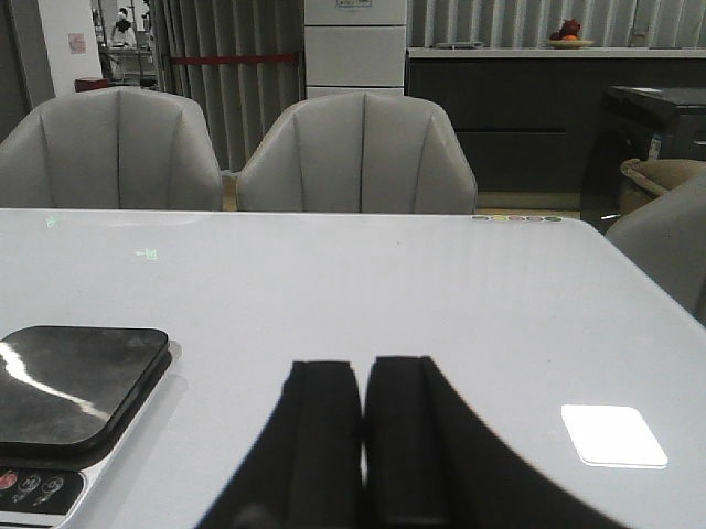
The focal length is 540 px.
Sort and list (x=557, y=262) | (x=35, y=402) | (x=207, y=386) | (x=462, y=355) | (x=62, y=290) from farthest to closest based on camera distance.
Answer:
(x=557, y=262), (x=62, y=290), (x=462, y=355), (x=207, y=386), (x=35, y=402)

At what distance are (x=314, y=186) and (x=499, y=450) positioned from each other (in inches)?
44.01

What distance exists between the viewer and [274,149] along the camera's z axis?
44.72 inches

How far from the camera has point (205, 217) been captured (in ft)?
2.876

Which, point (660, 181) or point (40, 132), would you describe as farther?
point (660, 181)

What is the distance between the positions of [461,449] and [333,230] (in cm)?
74.4

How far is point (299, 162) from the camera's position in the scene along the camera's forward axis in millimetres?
1170

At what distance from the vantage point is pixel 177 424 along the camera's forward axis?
410mm

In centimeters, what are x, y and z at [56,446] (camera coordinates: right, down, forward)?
(-18.0, 12.0, 33.7)

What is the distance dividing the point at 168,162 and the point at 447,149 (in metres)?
0.588

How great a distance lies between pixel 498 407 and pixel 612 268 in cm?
35.0

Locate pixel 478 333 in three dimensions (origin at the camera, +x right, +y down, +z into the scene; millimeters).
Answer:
(128, 81, 541)

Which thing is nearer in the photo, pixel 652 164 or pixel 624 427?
pixel 624 427

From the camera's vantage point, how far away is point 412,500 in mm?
77

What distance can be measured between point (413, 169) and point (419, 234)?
370mm

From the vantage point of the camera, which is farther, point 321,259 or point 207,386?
point 321,259

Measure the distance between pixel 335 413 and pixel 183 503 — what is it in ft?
0.969

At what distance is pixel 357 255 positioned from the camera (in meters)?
0.732

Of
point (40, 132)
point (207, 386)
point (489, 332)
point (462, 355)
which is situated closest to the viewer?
point (207, 386)

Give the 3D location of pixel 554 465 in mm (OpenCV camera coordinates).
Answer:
(140, 147, 376)

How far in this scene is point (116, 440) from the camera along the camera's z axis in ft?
1.164

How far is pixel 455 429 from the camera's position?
8.7 cm

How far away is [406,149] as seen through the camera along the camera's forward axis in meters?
1.146
